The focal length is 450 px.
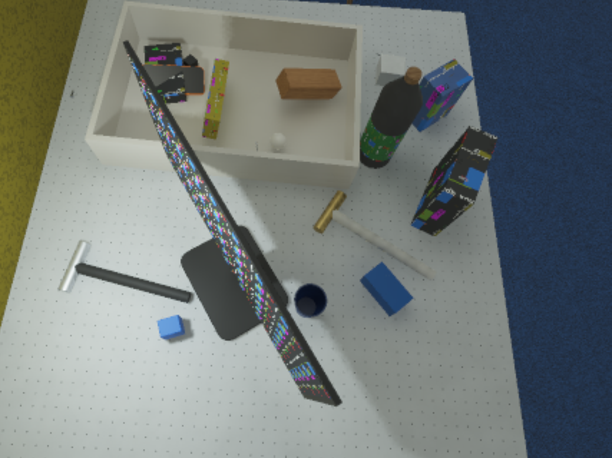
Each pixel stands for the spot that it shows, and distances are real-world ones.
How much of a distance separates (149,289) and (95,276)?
123 millimetres

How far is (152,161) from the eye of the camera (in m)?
1.01

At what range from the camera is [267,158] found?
967 millimetres

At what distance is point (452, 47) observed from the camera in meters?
1.27

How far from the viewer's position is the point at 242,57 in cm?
118.7

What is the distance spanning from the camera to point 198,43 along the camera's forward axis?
1180 millimetres

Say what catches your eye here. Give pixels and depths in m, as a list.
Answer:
- hammer [369, 235]: 1.034 m
- block [386, 289]: 0.972 m
- box [440, 93]: 1.025 m
- monitor [217, 274]: 0.982 m

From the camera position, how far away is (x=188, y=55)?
1.17 m

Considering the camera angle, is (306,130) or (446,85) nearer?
(446,85)

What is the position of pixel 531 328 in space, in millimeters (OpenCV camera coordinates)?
(926, 410, 1944)

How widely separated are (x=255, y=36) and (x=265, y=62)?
0.236 feet

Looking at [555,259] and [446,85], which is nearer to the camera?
[446,85]

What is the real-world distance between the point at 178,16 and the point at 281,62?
28.9cm

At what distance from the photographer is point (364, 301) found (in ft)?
3.31

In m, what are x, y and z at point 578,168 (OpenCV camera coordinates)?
(1.299, -0.295, 2.229)

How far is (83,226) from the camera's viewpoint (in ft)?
3.26

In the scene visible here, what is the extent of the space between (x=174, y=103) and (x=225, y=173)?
24.9cm
